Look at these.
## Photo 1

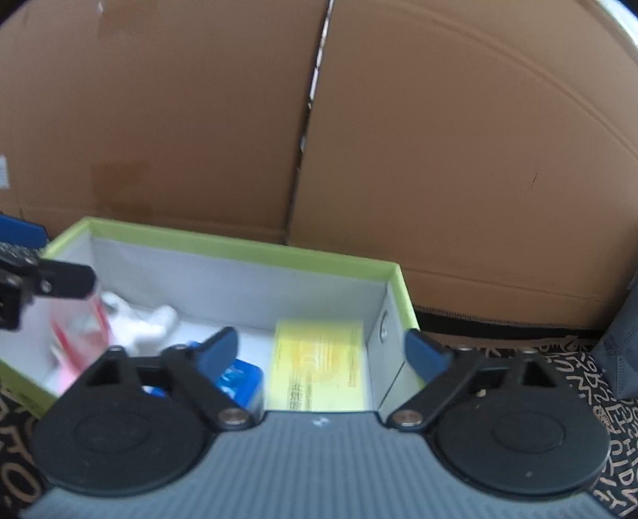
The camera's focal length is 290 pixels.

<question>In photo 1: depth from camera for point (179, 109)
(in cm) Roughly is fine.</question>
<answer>19 cm</answer>
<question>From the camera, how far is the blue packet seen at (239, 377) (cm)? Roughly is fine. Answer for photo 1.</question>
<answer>14 cm</answer>
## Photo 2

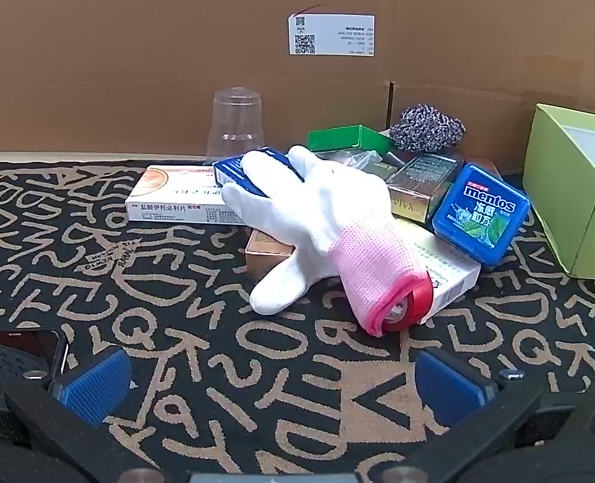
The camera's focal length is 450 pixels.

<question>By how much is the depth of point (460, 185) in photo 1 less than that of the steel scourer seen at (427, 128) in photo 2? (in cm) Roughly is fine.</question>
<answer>17 cm</answer>
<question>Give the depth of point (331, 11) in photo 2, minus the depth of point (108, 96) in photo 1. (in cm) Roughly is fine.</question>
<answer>19 cm</answer>
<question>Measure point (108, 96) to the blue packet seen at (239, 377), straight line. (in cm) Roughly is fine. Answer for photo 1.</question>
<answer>24 cm</answer>
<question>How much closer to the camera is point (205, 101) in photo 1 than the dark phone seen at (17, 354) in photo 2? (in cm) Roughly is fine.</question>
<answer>3 cm</answer>
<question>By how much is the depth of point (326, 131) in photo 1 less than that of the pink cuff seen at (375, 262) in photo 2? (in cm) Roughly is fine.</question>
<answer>5 cm</answer>
